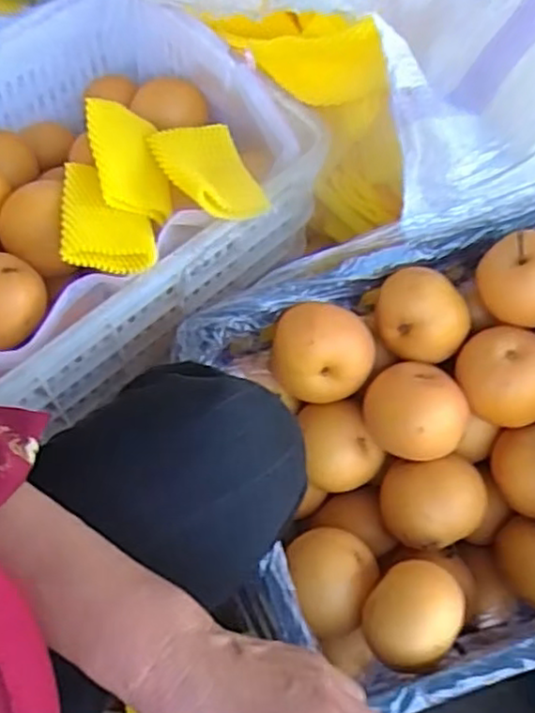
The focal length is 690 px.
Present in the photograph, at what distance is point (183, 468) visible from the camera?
38.3 cm

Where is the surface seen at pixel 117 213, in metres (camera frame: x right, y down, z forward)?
(-0.138, -0.132, 0.626)

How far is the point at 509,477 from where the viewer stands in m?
0.628

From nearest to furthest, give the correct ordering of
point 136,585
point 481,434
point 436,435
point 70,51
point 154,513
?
1. point 136,585
2. point 154,513
3. point 436,435
4. point 481,434
5. point 70,51

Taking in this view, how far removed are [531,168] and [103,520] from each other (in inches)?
20.02

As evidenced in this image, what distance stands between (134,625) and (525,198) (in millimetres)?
532

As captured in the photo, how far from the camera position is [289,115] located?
71.5 cm

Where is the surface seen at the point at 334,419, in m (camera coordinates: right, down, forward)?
(0.060, 0.057, 0.631)

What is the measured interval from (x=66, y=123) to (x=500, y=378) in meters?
0.571

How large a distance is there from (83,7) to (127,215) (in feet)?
0.907

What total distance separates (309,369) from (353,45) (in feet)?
0.943

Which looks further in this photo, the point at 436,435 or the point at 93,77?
the point at 93,77

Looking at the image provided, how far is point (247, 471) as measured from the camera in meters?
0.382

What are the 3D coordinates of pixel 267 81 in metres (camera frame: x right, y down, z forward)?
(0.000, -0.284, 0.704)

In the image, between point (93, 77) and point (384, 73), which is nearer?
point (384, 73)

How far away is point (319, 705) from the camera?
1.026ft

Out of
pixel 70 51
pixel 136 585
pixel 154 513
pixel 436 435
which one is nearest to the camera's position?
pixel 136 585

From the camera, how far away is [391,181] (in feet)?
2.400

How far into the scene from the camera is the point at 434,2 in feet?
2.263

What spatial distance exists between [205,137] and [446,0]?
273 millimetres

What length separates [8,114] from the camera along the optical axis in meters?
0.758

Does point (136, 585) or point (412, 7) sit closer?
point (136, 585)

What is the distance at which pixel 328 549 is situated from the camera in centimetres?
59.4
